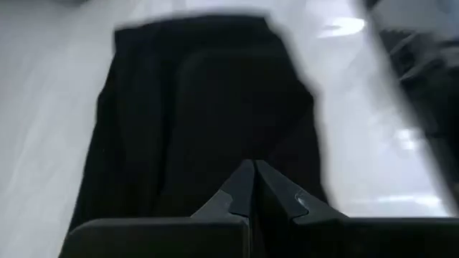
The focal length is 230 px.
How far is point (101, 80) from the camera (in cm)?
28.5
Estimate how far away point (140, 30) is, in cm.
31.0
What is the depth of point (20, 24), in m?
0.322
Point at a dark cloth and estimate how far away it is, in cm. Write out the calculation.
Location: (206, 101)
Opposite edges: (95, 127), (313, 102)
Span in pixels = sqrt((313 - 95)**2 + (127 - 102)**2) = 219 px
Real span ~ 25.1 cm
Distance from the camera = focal length * real span / span in pixels = 230 * 25.1 / 219 = 26.4 cm
